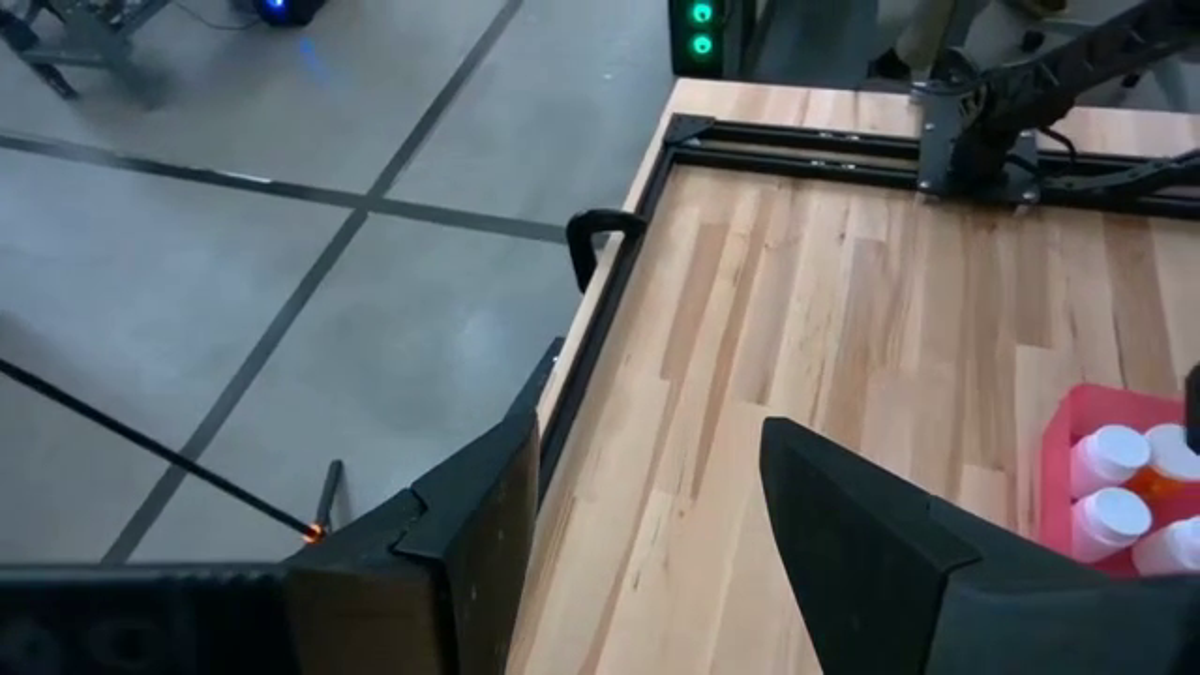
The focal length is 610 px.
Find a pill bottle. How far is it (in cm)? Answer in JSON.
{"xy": [1110, 514], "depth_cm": 44.2}
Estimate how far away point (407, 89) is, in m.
2.588
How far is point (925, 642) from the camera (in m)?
0.063
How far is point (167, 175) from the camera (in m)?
2.453
